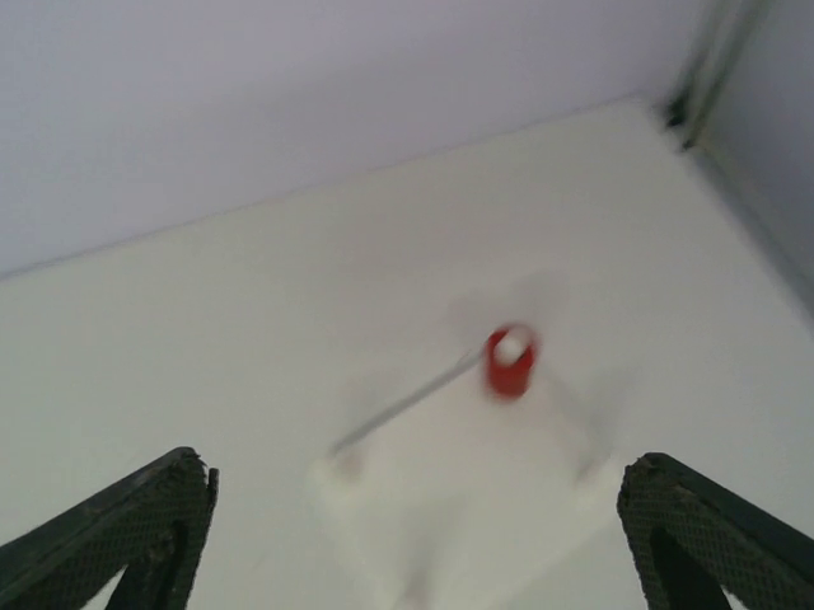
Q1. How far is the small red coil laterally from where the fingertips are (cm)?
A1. 5.7 cm to the right

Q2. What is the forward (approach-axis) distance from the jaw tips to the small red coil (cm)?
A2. ~17.2 cm

